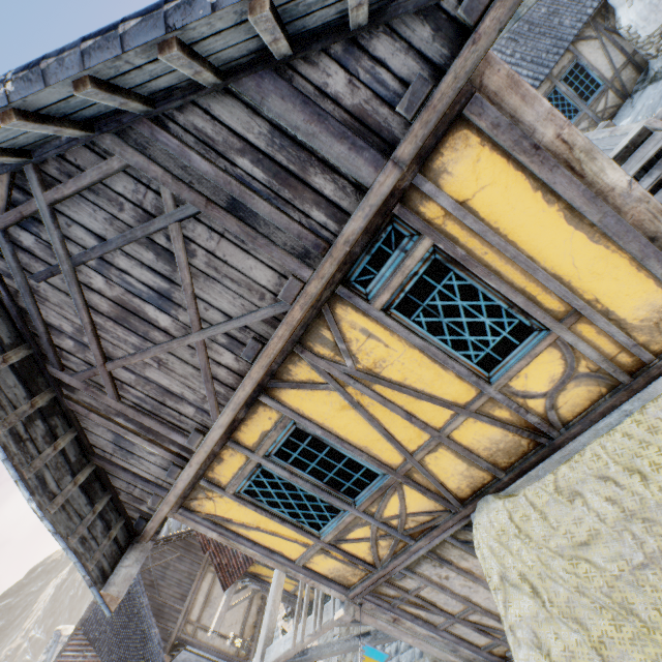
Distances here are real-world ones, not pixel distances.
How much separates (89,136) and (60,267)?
1101 millimetres

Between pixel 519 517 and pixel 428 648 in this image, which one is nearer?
pixel 519 517

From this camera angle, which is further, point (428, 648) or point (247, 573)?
point (247, 573)

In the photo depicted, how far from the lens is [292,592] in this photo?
10.4 meters

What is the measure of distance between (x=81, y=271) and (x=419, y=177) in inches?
113

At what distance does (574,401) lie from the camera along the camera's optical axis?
3.20 metres

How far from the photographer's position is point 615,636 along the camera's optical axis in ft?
7.16

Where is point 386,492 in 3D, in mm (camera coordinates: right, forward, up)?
(656, 3924, -1919)

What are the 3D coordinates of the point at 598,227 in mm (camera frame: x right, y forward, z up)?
(2037, 2521, 792)

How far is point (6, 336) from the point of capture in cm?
295

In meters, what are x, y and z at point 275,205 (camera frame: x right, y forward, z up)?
(-0.41, 2.44, 0.93)

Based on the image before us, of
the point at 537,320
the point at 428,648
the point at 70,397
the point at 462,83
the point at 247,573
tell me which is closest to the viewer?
the point at 462,83

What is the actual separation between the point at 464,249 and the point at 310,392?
1.98m

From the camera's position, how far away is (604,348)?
2.95 m

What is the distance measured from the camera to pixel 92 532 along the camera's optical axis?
366cm

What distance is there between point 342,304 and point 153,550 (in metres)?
15.2

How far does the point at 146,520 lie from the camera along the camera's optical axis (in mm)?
4098

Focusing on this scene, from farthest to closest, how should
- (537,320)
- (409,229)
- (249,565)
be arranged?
1. (249,565)
2. (537,320)
3. (409,229)

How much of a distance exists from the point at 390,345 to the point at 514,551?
7.23ft

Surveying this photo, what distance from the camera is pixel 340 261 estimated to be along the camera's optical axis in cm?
252

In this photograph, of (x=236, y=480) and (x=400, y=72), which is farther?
(x=236, y=480)

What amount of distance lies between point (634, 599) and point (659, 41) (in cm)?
1453

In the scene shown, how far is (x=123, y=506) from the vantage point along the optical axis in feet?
13.3
